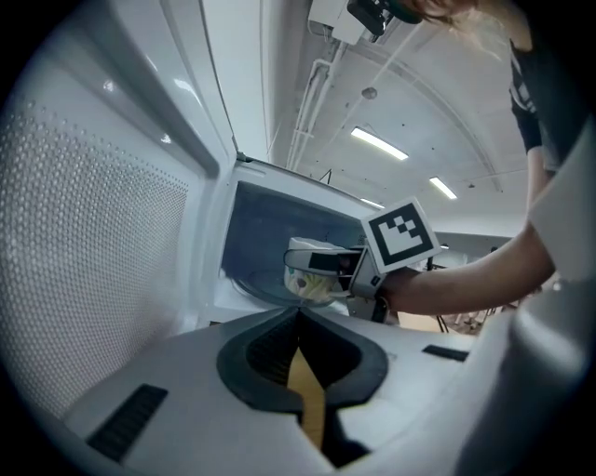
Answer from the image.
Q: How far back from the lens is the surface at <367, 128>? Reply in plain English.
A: Close to 2.530 m.
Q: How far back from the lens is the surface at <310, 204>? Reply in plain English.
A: Close to 0.212 m.
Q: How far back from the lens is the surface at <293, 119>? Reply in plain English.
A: Close to 2.413 m.
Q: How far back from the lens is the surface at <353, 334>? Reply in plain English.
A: Close to 0.064 m.
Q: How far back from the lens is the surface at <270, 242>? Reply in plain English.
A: Close to 0.461 m.
